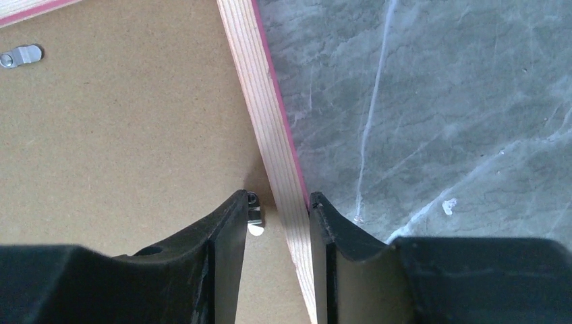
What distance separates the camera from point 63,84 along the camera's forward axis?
154 mm

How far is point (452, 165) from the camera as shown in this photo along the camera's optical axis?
0.508 feet

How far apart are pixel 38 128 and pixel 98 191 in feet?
0.155

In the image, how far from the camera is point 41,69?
153 millimetres

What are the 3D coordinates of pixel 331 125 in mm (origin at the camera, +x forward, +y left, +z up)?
(154, -21, 19)

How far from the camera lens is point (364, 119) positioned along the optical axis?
15.2 cm

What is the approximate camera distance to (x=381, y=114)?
151mm

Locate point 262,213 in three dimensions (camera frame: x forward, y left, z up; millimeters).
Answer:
(162, 16, -29)

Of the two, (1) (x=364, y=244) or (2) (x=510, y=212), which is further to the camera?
(2) (x=510, y=212)

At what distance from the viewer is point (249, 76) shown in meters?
0.139

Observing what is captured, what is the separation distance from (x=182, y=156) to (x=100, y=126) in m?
0.048

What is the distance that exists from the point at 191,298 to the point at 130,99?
0.134 metres

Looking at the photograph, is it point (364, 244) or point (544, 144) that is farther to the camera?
point (544, 144)

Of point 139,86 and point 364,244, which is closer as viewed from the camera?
point 364,244

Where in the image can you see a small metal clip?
(254, 214)

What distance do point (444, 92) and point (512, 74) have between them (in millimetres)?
33

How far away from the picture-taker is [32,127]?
0.528ft

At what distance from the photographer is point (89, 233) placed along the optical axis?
16.8 centimetres
